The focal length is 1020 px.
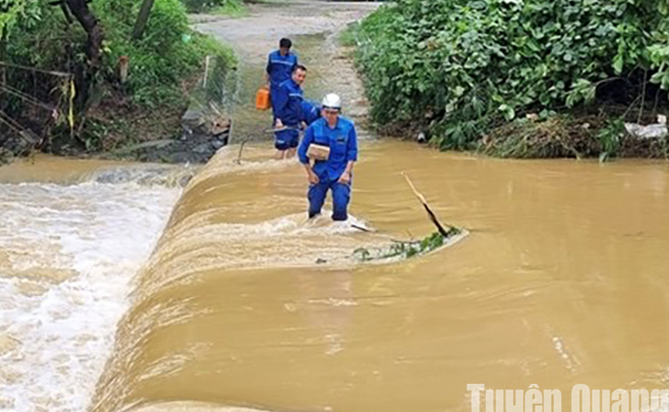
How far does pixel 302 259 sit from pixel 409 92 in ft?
21.8

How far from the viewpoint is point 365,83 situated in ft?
58.0

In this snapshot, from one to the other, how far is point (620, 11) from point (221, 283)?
782cm

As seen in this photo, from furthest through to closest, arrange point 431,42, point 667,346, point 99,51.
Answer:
point 99,51
point 431,42
point 667,346

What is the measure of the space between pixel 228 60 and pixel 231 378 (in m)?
14.7

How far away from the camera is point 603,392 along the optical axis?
5546mm

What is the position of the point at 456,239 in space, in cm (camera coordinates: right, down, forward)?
(104, 28, 877)

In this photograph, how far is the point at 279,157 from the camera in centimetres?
1327

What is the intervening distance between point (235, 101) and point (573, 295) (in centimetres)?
1098

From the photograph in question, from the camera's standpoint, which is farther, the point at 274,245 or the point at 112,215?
the point at 112,215

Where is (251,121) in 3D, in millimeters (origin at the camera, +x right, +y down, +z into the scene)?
(-1322, -1348, 16182)

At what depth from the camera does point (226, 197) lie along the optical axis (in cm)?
1092

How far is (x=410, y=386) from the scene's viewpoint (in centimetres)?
568

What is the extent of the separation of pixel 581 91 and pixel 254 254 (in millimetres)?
6185

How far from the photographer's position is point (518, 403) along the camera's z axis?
5425 millimetres

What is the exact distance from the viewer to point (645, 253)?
8.45m

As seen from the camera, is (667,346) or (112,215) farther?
(112,215)

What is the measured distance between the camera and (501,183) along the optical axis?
454 inches

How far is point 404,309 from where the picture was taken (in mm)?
6998

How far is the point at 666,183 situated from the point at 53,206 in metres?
7.40

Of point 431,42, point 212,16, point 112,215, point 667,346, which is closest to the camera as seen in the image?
point 667,346

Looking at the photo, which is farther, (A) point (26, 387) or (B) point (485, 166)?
(B) point (485, 166)

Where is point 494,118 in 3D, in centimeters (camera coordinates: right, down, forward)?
(215, -118, 1377)
